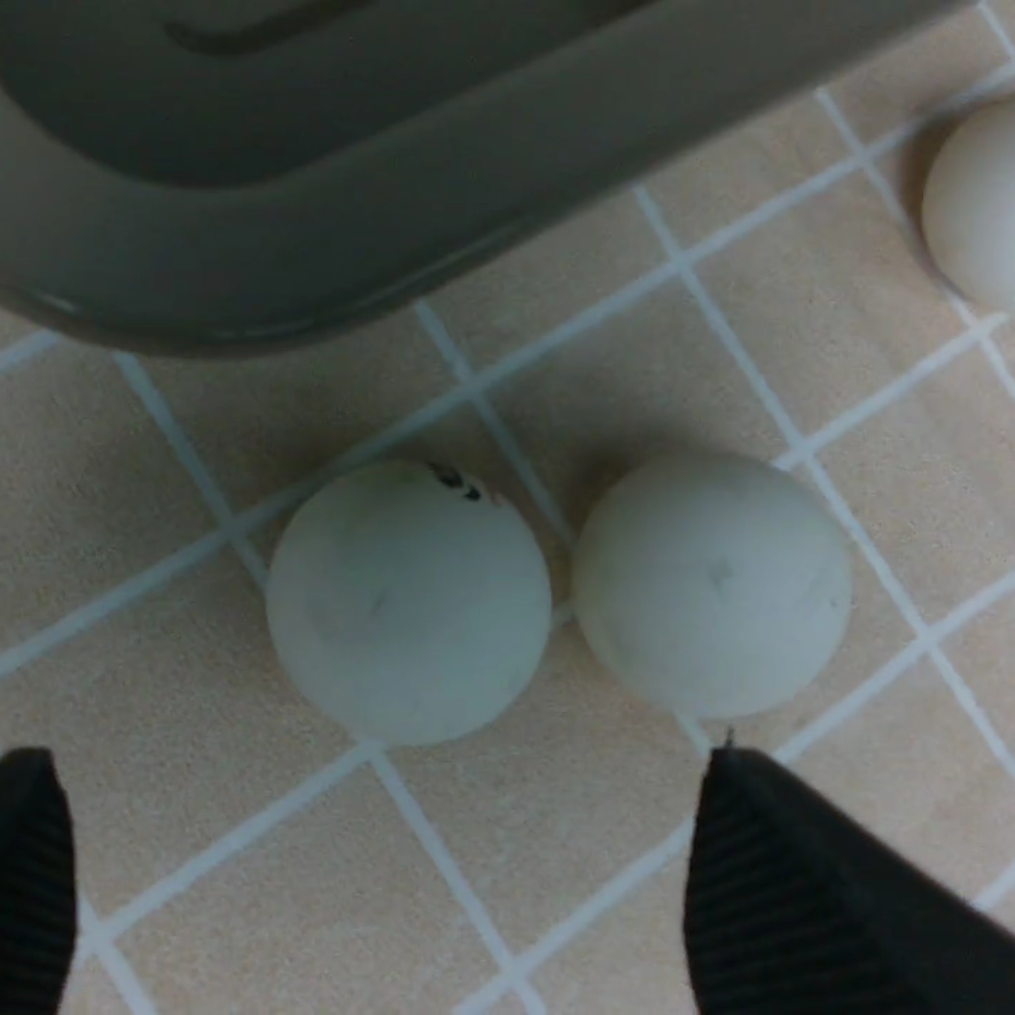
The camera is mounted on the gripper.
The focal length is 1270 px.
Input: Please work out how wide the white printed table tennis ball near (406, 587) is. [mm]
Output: The white printed table tennis ball near (406, 587): about 40 mm.
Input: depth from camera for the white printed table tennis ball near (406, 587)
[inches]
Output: Estimated at 6.6 in.
